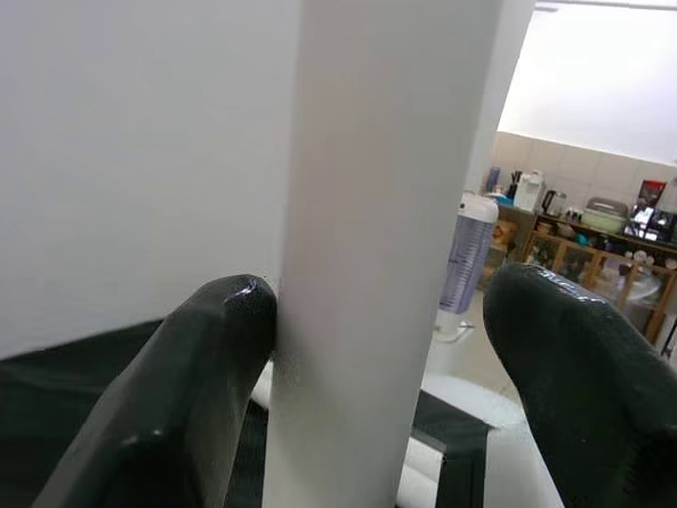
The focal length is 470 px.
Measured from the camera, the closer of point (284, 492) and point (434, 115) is point (434, 115).
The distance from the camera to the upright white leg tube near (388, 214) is 7.6 cm.
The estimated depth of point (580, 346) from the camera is 6.9 cm.
